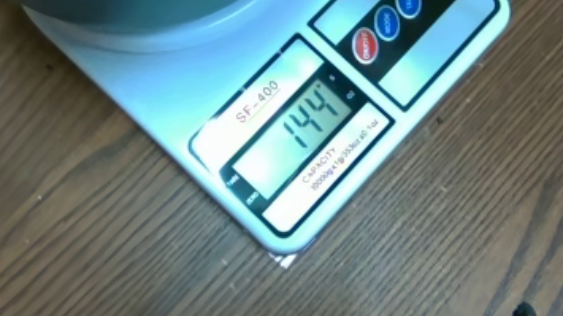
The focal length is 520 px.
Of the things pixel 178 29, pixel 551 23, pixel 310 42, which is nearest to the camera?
pixel 178 29

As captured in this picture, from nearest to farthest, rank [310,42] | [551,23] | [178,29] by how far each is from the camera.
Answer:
1. [178,29]
2. [310,42]
3. [551,23]

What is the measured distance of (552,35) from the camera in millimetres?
242

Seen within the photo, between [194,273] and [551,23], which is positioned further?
[551,23]

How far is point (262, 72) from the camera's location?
21.6cm

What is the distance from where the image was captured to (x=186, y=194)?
0.22 metres

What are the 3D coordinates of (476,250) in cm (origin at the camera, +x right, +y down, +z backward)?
(8.1, 3.8, -21.7)

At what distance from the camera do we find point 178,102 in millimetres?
212

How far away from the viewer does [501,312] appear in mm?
211

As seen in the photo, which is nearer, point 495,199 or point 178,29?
point 178,29

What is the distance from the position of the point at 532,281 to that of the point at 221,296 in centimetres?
12.7

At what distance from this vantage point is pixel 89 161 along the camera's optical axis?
228 mm

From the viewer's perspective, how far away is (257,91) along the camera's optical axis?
21.4cm

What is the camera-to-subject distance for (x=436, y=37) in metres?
0.23

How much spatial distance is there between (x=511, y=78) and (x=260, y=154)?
120 mm

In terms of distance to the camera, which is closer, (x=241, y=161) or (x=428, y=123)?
(x=241, y=161)

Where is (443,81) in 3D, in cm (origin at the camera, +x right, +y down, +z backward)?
(6.8, -3.2, -22.1)

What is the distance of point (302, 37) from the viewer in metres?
0.22

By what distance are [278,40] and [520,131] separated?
0.11m

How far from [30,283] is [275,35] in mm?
148

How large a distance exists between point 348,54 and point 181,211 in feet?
0.32

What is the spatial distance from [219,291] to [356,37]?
12.1cm

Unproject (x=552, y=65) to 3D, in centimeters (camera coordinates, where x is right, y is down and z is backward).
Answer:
(12.2, -4.2, -23.8)
